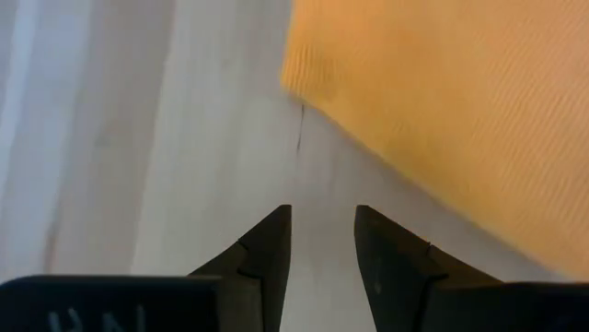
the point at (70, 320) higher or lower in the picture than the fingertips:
lower
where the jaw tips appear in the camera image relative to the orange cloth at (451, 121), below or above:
below
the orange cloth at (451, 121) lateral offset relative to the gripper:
2 inches to the right
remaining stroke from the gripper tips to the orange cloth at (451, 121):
1 inch
